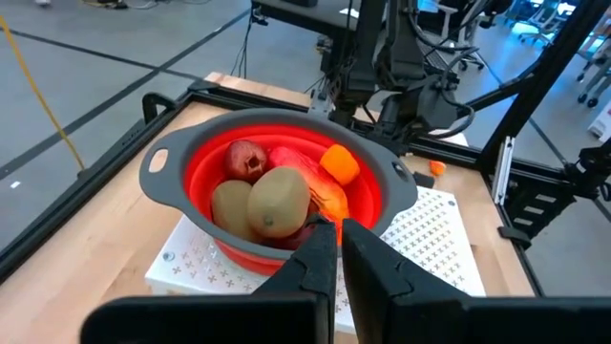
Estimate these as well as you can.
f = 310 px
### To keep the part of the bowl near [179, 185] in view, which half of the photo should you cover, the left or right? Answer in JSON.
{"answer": "right"}

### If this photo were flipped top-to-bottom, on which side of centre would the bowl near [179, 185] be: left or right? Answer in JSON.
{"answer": "left"}

